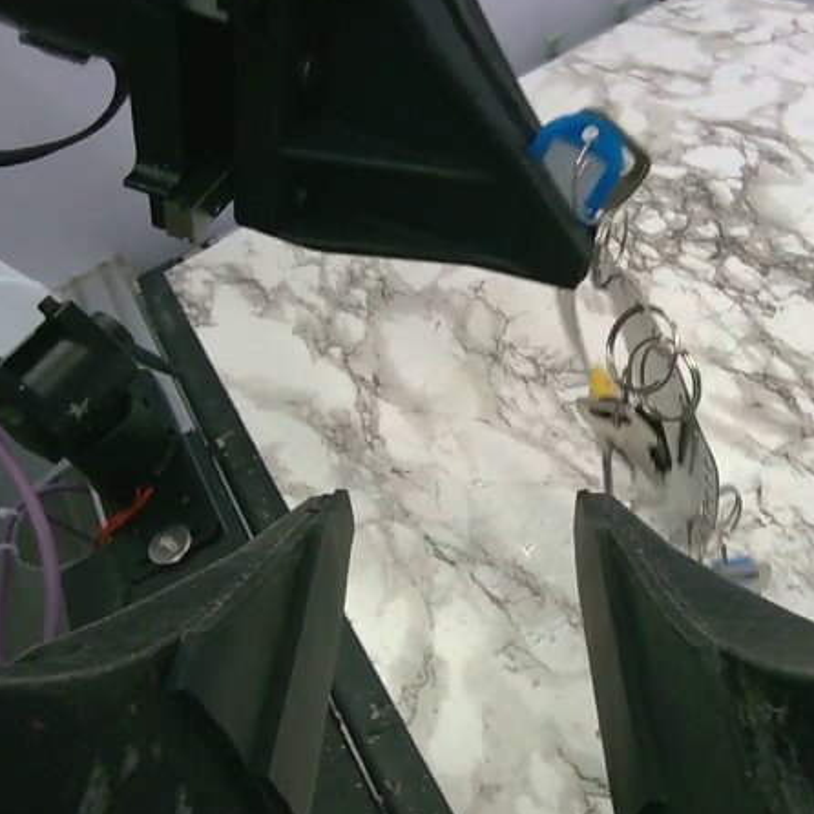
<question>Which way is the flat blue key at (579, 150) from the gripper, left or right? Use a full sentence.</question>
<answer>To bring the tool in line with the flat blue key at (579, 150), nudge it right.</answer>
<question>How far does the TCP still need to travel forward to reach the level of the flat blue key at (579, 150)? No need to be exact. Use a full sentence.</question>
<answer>Measured along the approach axis, the fingertips are short of the flat blue key at (579, 150) by 7 cm.</answer>
